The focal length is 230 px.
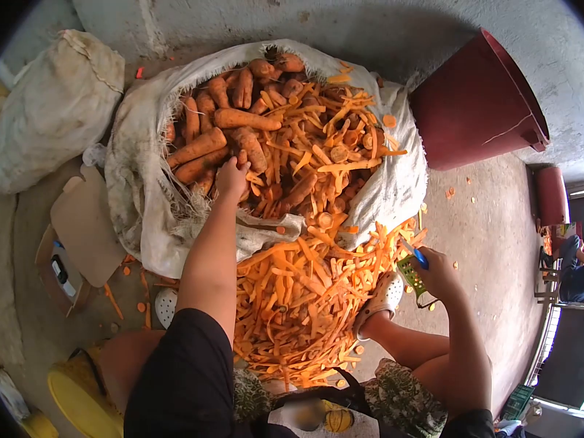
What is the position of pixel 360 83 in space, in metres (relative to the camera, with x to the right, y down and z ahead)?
(0.195, -0.395, 0.547)

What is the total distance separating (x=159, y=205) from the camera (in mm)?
497

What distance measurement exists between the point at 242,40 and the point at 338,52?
1.218ft

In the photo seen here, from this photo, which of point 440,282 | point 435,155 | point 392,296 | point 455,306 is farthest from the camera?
point 435,155

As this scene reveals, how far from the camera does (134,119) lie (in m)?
0.463

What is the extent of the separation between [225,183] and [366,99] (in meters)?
0.419

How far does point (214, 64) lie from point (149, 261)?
558mm

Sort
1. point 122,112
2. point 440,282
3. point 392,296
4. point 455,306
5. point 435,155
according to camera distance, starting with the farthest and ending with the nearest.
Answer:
point 435,155 → point 392,296 → point 122,112 → point 440,282 → point 455,306

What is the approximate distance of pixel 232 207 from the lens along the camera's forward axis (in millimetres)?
414

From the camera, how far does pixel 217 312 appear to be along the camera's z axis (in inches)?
9.49

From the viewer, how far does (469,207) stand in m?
0.839

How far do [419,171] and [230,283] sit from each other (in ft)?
1.897

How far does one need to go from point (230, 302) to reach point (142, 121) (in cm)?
52.8

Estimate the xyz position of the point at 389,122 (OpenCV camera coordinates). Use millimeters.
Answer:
(251, -254, 509)

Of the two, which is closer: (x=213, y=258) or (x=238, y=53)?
(x=213, y=258)

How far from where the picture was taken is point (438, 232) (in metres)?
0.770

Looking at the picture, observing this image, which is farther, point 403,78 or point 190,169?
point 403,78

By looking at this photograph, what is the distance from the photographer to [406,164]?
54.3 centimetres

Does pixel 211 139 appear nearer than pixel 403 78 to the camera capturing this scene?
Yes

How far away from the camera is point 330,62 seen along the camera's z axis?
536 mm

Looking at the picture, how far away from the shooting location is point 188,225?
50.2 cm

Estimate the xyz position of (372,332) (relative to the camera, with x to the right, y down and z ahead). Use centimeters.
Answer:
(23.0, 32.7, 56.1)

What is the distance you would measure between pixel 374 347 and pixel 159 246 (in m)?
0.763
